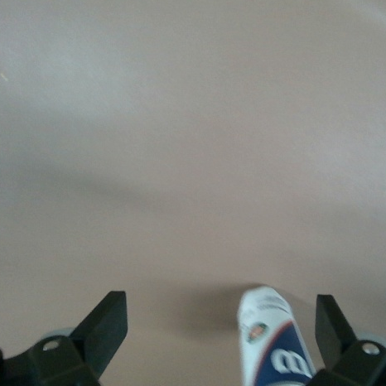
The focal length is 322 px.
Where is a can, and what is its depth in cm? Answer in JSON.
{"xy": [269, 341], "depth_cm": 33.6}
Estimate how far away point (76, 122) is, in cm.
43.0
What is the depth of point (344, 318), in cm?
12.7
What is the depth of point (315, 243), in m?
0.47
